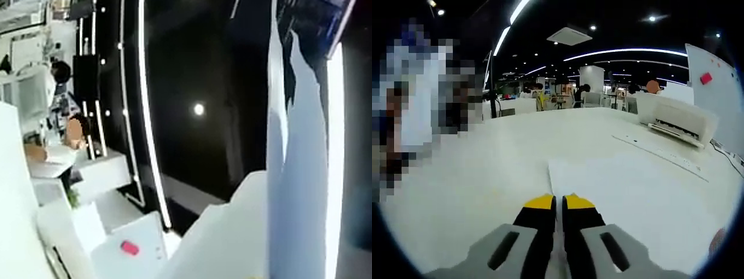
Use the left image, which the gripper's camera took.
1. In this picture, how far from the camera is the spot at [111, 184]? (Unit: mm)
6005 mm
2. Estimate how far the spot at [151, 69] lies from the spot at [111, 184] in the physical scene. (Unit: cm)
303.9 cm
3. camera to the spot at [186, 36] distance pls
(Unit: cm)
341.0 cm
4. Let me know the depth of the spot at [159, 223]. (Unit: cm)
142.5 cm
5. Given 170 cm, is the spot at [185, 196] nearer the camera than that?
no
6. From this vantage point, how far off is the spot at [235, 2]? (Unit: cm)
46.9 cm
